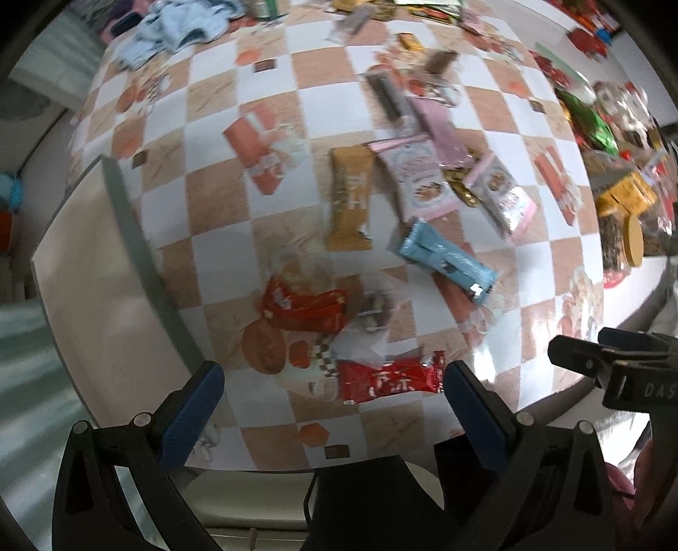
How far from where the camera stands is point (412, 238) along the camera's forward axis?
0.227m

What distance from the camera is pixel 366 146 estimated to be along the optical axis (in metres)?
0.226

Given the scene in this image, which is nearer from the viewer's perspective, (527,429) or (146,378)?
(527,429)

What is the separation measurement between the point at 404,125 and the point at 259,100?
6.20 inches

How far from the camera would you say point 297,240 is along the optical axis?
0.768ft

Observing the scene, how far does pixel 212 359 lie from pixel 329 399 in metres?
0.126

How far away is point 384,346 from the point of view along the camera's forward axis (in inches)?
8.84

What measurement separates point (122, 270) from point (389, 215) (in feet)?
0.950

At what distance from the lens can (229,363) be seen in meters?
0.240

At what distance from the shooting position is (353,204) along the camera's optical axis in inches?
8.74

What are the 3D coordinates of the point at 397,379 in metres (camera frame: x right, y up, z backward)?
(0.058, -0.085, -0.228)

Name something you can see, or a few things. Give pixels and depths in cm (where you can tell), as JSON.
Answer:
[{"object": "pale board", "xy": [98, 288]}, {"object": "red packet", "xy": [387, 380], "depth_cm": 22.8}, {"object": "tan bar", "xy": [349, 196], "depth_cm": 22.1}, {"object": "clear wrapper", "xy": [373, 309]}, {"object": "light blue bar", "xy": [446, 257], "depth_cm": 22.4}, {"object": "checkered tablecloth", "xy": [220, 250], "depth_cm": 23.4}]

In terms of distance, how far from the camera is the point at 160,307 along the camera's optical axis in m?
0.220

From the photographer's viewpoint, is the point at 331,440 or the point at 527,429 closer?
the point at 527,429

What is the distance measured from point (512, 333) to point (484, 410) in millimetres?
227

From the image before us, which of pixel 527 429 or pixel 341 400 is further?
pixel 341 400

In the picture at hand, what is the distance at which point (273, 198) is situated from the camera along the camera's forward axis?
232 mm

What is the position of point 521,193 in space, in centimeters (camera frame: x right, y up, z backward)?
(19.8, 10.0, -21.3)
